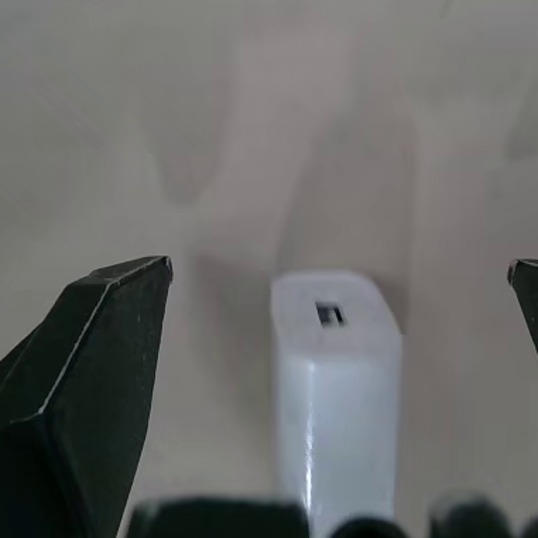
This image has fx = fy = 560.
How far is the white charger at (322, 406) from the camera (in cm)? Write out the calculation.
Actual span ≈ 2.3 cm
Edge pixels: (276, 408), (399, 404)
Apparent span = √((399 − 276)² + (408 − 404)²) = 123 px
Depth = focal length × actual span ÷ apparent span = 560 × 2.3 ÷ 123 = 10.5 cm
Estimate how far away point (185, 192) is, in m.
0.12
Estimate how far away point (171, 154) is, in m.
0.11
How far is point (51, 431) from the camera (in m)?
0.06
